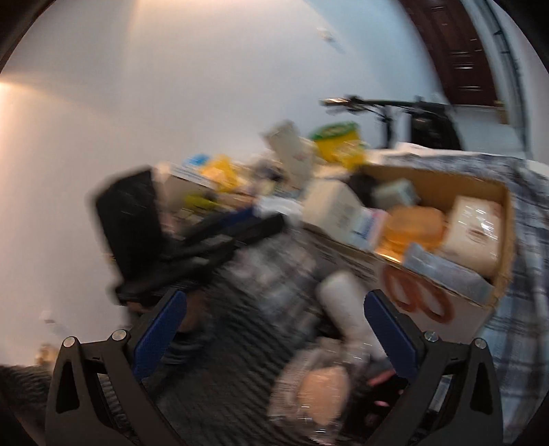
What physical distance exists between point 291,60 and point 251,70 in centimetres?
25.6

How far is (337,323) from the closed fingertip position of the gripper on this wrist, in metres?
0.087

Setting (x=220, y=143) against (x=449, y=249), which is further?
(x=220, y=143)

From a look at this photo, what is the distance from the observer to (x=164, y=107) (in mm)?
619

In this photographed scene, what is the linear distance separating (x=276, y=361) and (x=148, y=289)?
130 millimetres

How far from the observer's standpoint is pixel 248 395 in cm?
14.8

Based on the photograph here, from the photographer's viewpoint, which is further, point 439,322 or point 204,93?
point 204,93

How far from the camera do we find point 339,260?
203 millimetres

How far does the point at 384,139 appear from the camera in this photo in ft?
2.234

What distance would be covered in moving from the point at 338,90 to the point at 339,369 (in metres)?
1.332

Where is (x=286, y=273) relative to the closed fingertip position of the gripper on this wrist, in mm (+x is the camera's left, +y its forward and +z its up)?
(-19, 183, -30)

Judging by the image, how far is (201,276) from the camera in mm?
131

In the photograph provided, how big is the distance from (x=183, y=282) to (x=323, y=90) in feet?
3.953

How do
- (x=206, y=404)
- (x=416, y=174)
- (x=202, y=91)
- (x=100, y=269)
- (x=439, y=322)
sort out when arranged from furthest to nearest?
(x=202, y=91), (x=100, y=269), (x=416, y=174), (x=206, y=404), (x=439, y=322)

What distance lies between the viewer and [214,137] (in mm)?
753

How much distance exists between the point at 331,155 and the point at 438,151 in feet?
0.978

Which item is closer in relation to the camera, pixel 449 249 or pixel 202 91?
pixel 449 249

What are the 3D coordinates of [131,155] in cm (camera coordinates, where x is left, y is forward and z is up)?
(51.1, 60.4, 26.9)

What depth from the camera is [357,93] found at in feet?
3.609

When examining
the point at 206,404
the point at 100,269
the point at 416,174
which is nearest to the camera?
the point at 206,404

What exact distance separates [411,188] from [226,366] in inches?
11.11

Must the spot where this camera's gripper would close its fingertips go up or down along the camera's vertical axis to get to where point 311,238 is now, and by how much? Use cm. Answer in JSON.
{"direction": "up", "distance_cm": 2.7}

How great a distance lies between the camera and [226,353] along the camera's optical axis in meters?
0.189

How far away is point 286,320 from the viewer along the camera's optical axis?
0.801 feet

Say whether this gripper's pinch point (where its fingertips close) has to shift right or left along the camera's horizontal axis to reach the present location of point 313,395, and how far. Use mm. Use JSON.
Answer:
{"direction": "right", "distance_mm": 27}

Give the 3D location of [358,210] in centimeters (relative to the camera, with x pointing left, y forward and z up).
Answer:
(-9.0, 21.0, 2.0)

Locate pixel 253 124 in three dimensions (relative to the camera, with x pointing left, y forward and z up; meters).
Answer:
(0.086, 0.822, 0.448)
